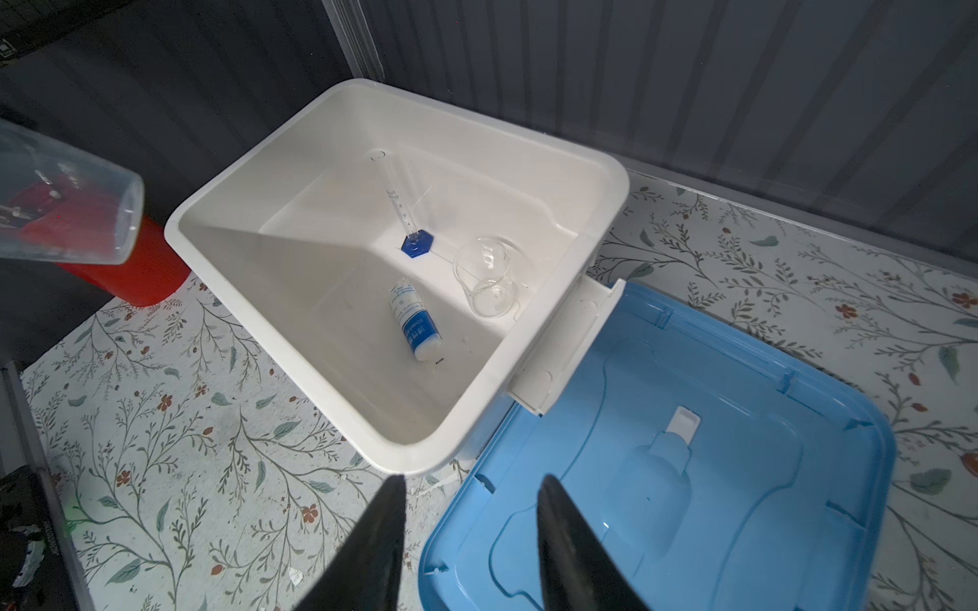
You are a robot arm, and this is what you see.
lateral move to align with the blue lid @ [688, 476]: 18 cm right.
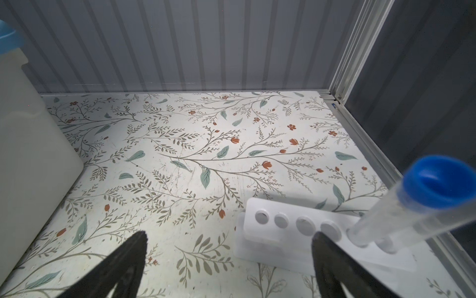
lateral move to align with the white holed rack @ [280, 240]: 5 cm right.
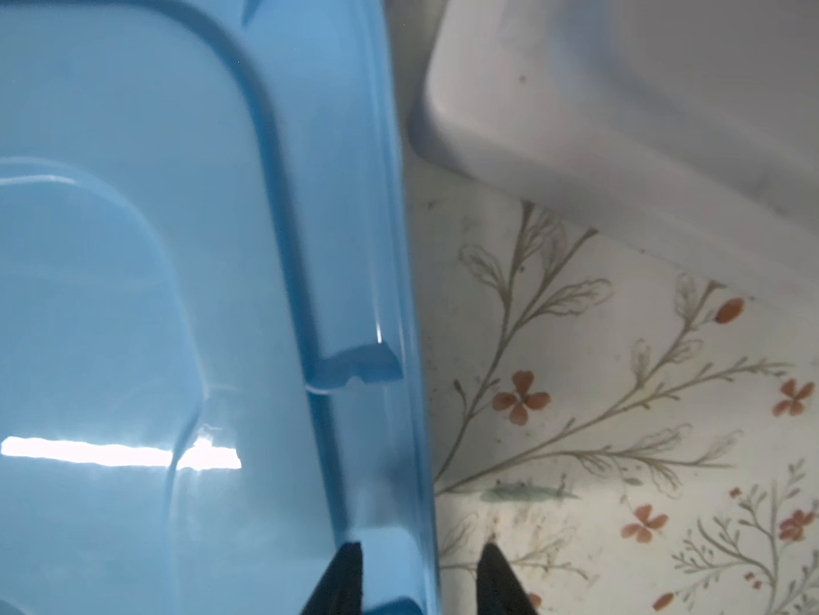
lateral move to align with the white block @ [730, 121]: 7 cm right.
